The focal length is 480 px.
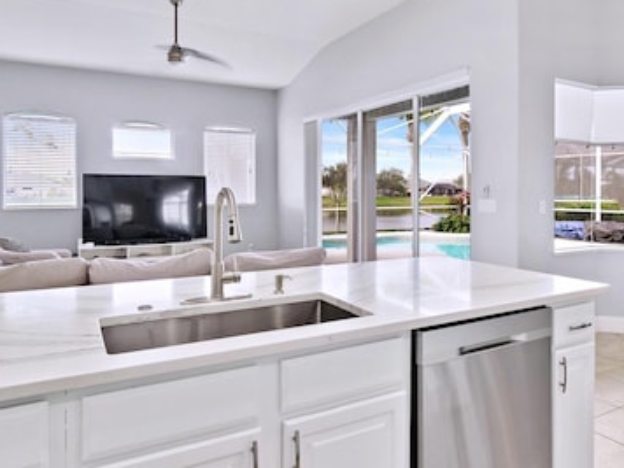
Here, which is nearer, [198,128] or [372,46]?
[372,46]

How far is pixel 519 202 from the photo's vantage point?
3423mm

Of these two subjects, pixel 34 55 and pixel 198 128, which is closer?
pixel 34 55

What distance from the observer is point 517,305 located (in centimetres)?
157

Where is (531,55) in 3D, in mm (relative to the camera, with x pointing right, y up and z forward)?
(1661, 1347, 3353)

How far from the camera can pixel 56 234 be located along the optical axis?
6.49 metres

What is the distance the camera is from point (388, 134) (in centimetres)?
500

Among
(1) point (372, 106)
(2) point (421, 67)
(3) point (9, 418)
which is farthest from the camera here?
(1) point (372, 106)

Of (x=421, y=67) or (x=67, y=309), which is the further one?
(x=421, y=67)

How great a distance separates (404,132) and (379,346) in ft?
11.9

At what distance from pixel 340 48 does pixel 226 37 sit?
1329 mm

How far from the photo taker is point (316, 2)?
456 centimetres

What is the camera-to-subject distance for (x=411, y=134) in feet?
14.9

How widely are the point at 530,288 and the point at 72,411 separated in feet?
4.89

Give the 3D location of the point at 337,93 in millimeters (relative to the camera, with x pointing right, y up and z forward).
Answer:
(333, 1722, 5709)

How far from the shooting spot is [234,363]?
1231 mm

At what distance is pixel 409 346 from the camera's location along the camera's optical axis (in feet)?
4.75

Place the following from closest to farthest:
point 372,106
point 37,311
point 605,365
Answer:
point 37,311 < point 605,365 < point 372,106

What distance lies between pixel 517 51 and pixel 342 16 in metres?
2.22

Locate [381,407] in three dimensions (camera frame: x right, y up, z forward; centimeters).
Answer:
(21, -50, 141)

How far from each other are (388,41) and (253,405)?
4.33m

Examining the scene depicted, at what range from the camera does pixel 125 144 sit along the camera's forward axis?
678 cm

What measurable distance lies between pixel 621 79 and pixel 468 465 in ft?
12.2
